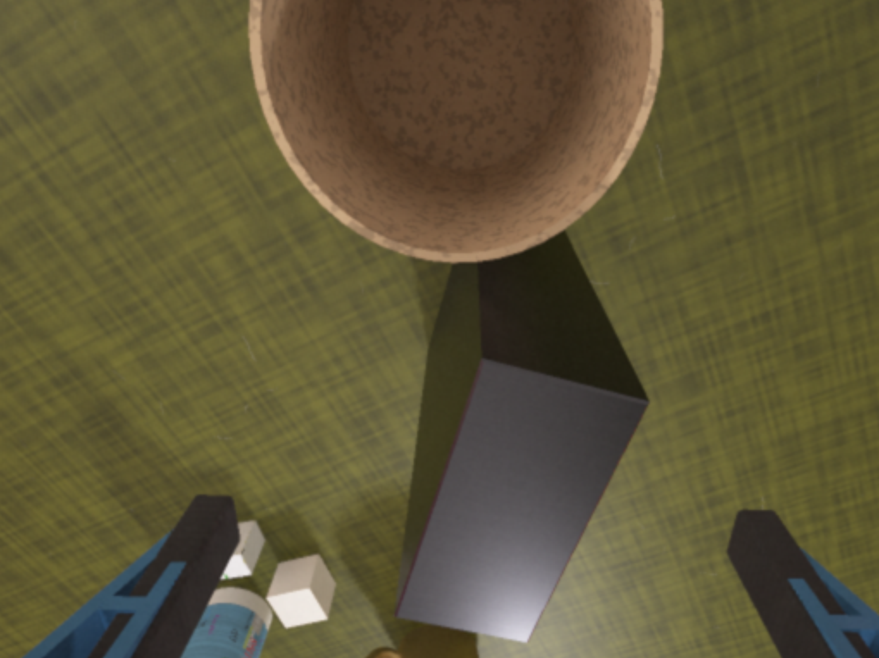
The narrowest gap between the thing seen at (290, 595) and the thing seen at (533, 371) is 8 inches.
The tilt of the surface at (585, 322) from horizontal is 90°.
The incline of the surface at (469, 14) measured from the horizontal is 0°.
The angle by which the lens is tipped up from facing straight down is 25°.
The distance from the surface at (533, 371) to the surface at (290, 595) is 14 inches.
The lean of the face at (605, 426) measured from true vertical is 90°.
